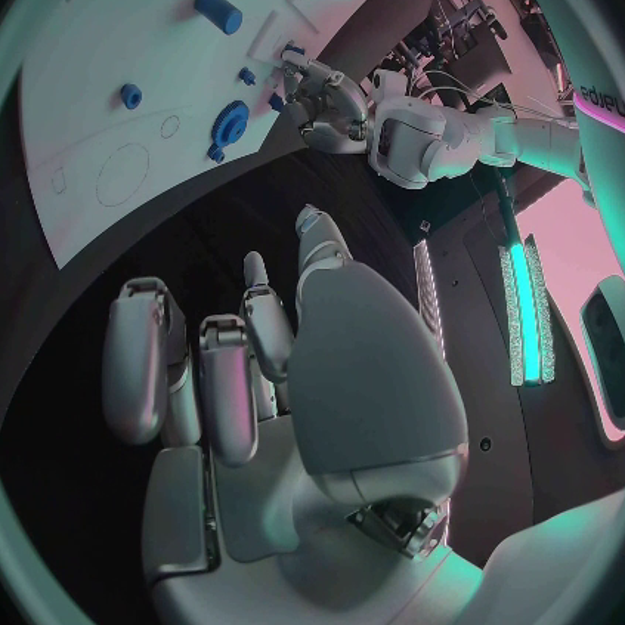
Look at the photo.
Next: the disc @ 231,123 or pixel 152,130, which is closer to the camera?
pixel 152,130
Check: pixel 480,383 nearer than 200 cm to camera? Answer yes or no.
yes
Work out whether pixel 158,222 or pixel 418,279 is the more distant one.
pixel 418,279
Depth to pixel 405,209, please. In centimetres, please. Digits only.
250
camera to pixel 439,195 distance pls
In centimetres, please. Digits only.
222
